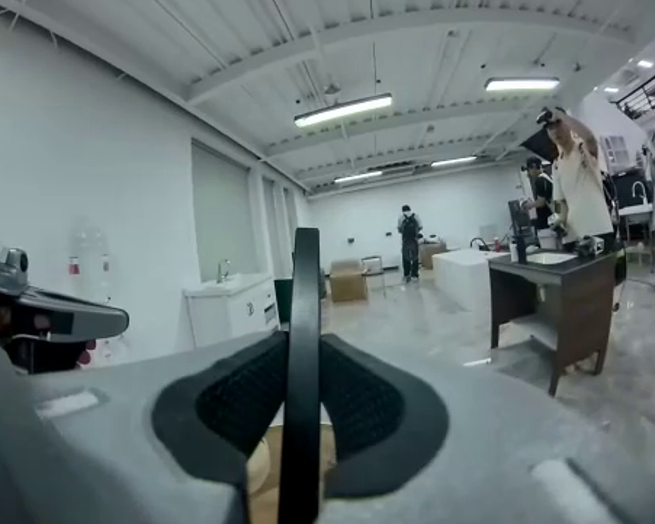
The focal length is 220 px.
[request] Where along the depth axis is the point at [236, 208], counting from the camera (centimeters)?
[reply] 307.8
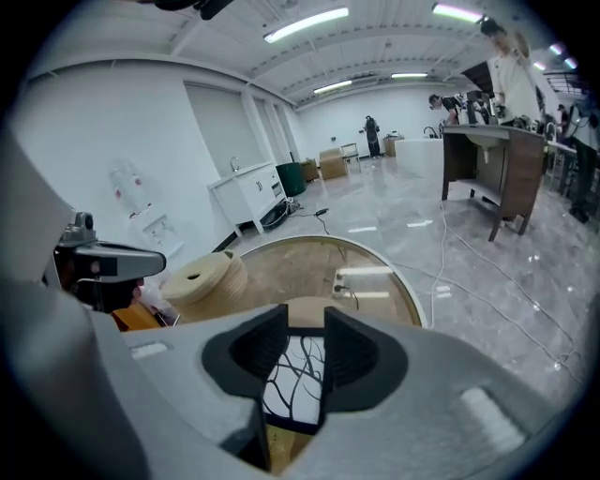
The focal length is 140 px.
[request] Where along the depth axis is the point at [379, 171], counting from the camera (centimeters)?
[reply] 282.1
